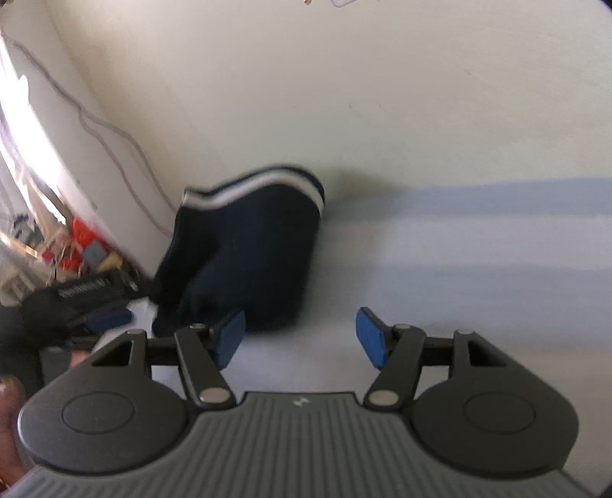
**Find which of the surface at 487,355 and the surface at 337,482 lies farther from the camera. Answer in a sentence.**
The surface at 487,355 is deeper.

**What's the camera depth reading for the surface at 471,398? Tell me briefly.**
Depth: 2.1 inches.

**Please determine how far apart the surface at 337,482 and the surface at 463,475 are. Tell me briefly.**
Somewhere around 0.9 inches.

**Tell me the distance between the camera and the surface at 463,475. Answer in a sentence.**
It's roughly 1.3 inches from the lens.

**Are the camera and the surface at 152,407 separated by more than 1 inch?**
yes

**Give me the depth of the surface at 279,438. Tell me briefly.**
1.8 inches or so.

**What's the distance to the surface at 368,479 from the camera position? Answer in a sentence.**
I'd say 1.4 inches.

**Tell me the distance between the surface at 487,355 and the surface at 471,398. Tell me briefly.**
Approximately 1.1 inches.

